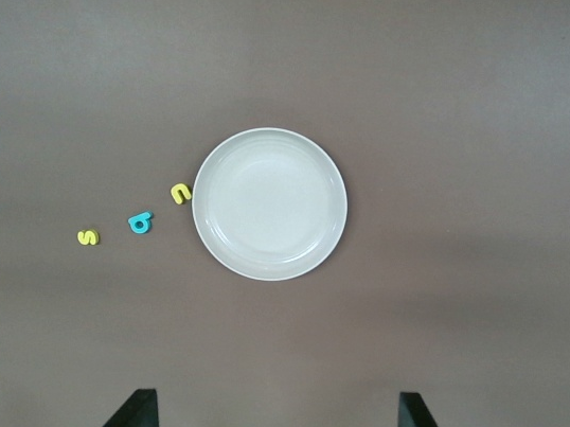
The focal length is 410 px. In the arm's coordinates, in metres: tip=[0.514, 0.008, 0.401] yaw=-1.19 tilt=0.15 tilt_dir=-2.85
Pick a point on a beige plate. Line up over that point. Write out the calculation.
Beige plate: at (269, 205)
Where the gripper would land: (301, 217)
Offset right in the picture ~ -0.043 m
Offset up in the picture ~ 0.017 m
Picture right, in the arm's axes = (cos(yaw), sin(yaw)) = (cos(-1.19), sin(-1.19)) = (0.372, -0.928)
Picture up, in the arm's axes = (-sin(yaw), cos(yaw)) = (0.928, 0.372)
Move = offset right * picture right + offset up * picture up = -0.043 * (0.372, -0.928) + 0.017 * (0.928, 0.372) = (0.000, 0.046) m
Target = tip + move = (0.514, 0.008) + (0.000, 0.046) = (0.514, 0.054) m
Distance to move = sqrt(0.000**2 + 0.046**2) = 0.046 m
Lined up to begin with (within 0.02 m)? 0.046 >= 0.02, so no
